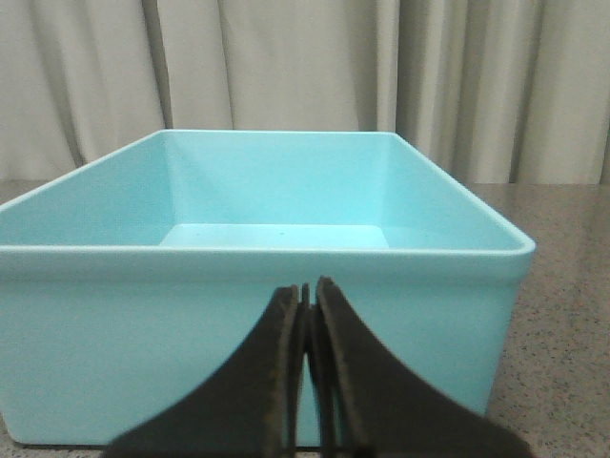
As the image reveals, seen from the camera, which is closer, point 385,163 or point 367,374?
point 367,374

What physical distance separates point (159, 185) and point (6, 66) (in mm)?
350

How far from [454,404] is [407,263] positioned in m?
0.112

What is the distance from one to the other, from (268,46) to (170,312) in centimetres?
52.2

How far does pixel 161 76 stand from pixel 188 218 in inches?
9.62

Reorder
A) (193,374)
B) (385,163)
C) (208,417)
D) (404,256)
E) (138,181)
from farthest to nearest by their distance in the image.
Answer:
(385,163), (138,181), (193,374), (404,256), (208,417)

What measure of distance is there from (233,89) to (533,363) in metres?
0.513

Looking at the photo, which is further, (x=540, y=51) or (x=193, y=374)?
(x=540, y=51)

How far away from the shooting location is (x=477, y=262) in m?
0.177

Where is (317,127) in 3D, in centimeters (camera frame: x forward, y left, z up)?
(66.0, -1.7, 11.4)

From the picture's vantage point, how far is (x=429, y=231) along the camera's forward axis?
315 millimetres

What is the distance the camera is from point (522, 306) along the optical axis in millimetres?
343

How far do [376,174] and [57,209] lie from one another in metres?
0.297

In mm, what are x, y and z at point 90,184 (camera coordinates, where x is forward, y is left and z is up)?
(312, 143, 15)

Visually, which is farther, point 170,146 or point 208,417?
point 170,146

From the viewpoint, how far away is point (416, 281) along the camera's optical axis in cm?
18.1

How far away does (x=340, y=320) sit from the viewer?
99mm

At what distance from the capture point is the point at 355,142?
0.467 metres

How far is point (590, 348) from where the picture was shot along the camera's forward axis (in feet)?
0.958

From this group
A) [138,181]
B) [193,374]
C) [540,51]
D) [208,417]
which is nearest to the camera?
[208,417]

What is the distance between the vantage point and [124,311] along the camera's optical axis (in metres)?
0.186

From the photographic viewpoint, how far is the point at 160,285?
18.2cm

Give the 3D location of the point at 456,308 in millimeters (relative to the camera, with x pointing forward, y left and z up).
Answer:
(187, -60, -40)
